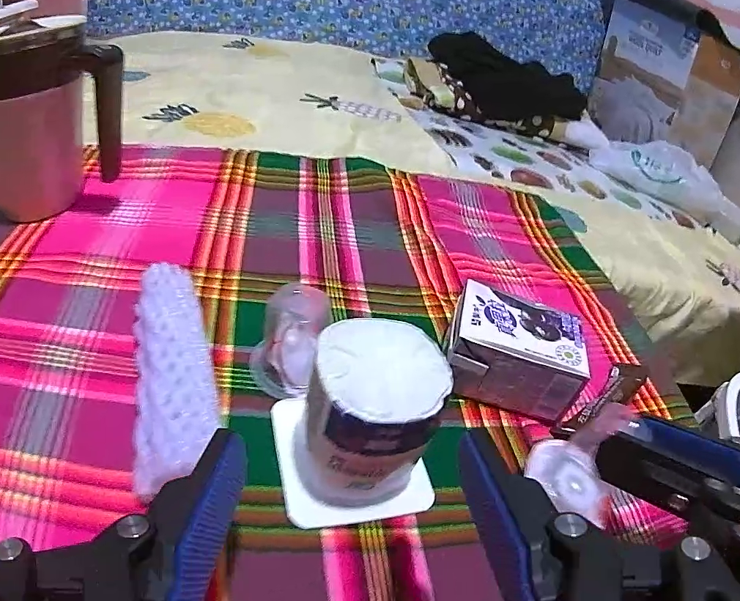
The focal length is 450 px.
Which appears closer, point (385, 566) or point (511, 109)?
point (385, 566)

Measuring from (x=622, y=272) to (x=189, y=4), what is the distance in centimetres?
125.4

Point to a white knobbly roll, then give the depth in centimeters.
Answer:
(174,363), 16.0 centimeters

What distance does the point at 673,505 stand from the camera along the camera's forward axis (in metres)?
0.104

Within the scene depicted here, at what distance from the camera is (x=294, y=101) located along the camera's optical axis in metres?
0.772

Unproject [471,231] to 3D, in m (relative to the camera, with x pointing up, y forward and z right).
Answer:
(0.056, 0.358, 0.082)

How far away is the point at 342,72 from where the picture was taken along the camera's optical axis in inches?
40.04

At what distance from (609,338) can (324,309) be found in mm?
219

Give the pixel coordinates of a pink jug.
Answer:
[31,129]

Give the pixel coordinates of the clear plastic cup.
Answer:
(570, 473)

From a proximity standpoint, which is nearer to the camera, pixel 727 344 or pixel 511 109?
pixel 727 344

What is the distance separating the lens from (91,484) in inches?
5.48

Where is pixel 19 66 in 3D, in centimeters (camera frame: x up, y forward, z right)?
(14.2, 17.8, -20.4)

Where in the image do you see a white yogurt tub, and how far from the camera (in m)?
(376, 415), 0.130 m

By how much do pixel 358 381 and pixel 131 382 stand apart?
0.112 metres

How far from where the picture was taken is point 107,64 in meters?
0.207

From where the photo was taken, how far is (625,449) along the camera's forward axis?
0.129 metres

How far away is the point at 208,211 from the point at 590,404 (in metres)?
0.270

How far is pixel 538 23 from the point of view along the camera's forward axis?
1149 millimetres

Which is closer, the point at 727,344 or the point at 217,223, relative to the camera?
the point at 217,223

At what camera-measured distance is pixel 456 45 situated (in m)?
0.983
